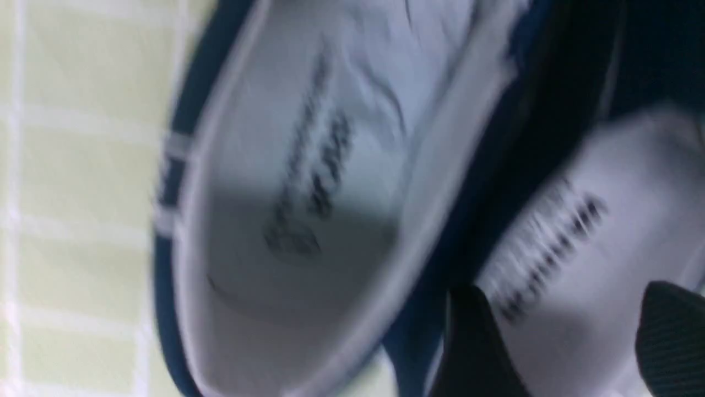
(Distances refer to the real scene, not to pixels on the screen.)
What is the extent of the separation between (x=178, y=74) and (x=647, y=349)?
150 millimetres

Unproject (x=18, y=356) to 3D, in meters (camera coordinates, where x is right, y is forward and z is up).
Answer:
(-0.133, 0.193, -0.057)

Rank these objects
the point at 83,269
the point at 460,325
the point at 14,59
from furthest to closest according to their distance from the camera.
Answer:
1. the point at 83,269
2. the point at 14,59
3. the point at 460,325

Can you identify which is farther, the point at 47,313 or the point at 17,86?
the point at 47,313

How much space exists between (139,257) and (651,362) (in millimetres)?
161

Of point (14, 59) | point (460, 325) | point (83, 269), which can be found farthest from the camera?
point (83, 269)

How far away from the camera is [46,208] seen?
6.81 inches

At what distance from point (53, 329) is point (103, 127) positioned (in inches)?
3.25

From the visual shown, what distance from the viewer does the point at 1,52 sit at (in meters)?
0.156

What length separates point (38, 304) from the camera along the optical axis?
0.608 ft

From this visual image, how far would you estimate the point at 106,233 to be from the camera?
177mm

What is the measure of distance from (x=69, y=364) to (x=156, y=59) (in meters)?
0.124

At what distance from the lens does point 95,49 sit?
0.157m

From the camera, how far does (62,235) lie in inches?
6.96

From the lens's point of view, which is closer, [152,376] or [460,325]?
[460,325]

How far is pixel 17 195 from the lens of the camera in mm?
171

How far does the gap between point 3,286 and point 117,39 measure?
0.101 m

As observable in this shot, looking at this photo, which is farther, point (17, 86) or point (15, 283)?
point (15, 283)

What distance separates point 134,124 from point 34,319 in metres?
0.087

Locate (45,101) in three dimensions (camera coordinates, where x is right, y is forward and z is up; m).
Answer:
(-0.102, 0.161, 0.034)

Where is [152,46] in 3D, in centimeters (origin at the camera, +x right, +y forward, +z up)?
(-6.6, 15.8, 5.1)

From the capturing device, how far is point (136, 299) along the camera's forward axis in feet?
0.614

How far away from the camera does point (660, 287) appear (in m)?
0.101
